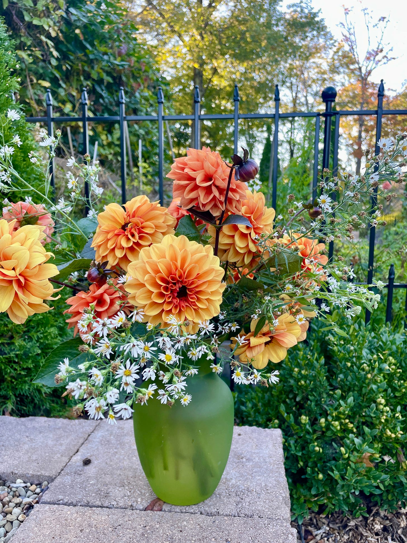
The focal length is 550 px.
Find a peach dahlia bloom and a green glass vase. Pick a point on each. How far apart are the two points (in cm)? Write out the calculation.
Peach dahlia bloom: pixel (175, 281), depth ≈ 64.7 cm
Green glass vase: pixel (186, 439), depth ≈ 80.5 cm
Offset in the image plane ≈ 23.4 cm
Depth offset = 80.5 − 64.7 = 15.8 cm
Straight-line distance = √(offset in the image plane² + depth offset²) = √(23.4² + 15.8²) = 28.2 cm
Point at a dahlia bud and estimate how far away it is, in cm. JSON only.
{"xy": [245, 167], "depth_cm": 69.0}
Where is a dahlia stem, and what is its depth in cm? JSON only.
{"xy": [223, 213], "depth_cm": 71.8}
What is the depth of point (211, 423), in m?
0.813
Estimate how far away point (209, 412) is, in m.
0.812
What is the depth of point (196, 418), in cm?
80.3
